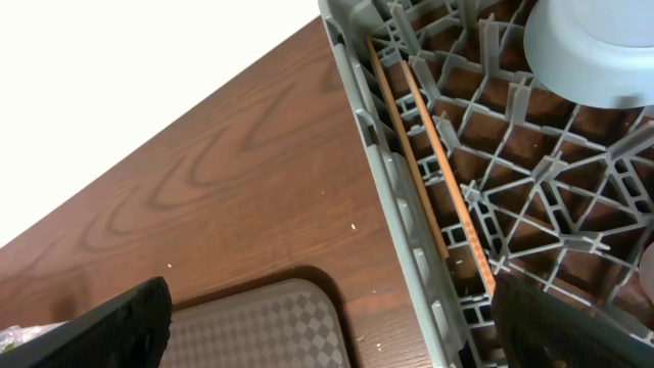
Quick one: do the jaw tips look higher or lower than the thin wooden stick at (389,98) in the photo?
lower
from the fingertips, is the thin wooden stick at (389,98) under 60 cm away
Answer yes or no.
yes
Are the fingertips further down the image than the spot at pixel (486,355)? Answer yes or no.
no
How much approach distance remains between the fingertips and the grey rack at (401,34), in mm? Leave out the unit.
254
